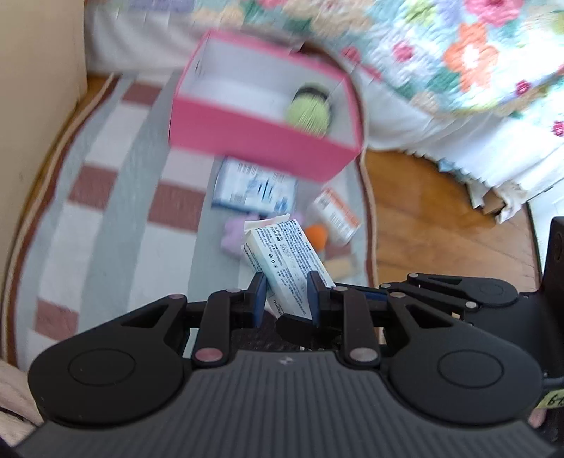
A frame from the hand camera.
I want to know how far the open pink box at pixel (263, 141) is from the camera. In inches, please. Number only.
14.2
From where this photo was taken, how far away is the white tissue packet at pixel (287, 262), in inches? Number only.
6.3
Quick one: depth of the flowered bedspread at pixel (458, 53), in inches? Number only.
13.4
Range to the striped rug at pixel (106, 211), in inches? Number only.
11.3
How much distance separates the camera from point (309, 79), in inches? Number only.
18.3
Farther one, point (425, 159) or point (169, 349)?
point (425, 159)
